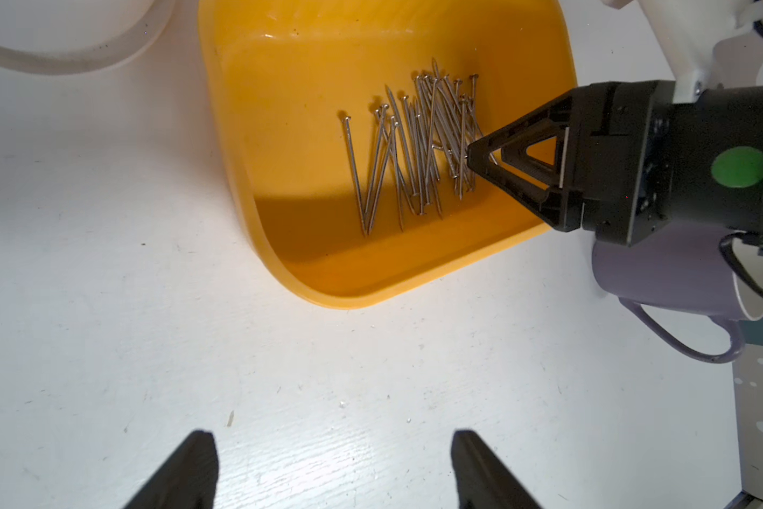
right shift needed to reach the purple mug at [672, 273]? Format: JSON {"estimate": true}
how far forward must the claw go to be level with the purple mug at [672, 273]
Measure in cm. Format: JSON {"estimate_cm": 19.9}
